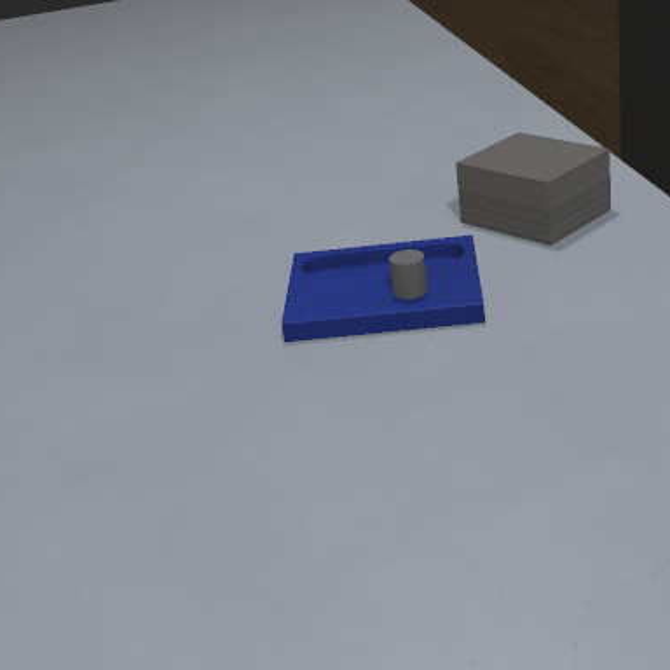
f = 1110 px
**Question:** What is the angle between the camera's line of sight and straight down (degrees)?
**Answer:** 62

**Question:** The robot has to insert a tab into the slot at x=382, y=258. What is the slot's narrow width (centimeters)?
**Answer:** 2.2

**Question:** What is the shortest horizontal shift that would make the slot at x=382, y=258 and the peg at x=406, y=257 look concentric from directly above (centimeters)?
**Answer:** 4.1

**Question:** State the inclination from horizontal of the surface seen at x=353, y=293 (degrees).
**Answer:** 0

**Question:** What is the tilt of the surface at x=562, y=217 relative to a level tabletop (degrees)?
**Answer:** 90

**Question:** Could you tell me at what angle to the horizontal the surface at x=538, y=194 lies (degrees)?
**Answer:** 90

